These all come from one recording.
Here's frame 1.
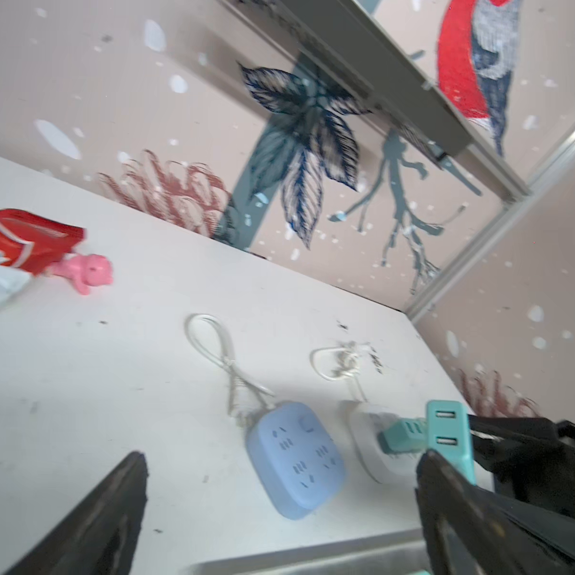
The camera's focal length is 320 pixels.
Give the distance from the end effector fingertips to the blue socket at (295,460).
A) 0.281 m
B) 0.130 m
A)
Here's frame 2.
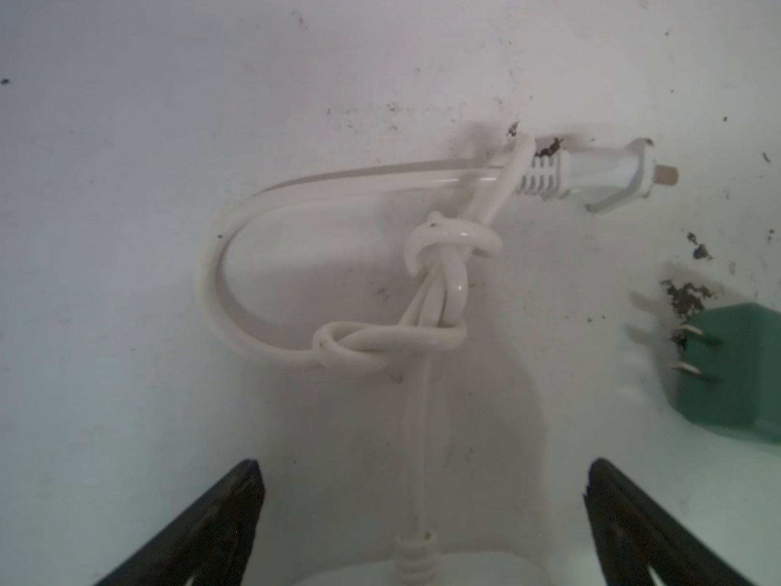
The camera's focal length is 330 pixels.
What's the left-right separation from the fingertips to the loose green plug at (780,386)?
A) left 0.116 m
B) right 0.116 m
B)
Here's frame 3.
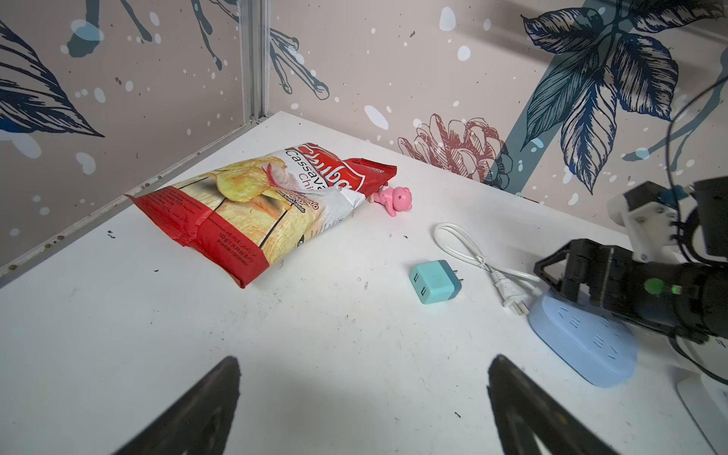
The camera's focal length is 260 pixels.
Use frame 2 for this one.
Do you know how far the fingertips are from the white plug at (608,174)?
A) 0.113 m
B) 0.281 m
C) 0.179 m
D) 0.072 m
A)
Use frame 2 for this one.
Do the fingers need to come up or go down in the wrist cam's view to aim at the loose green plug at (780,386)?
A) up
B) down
A)
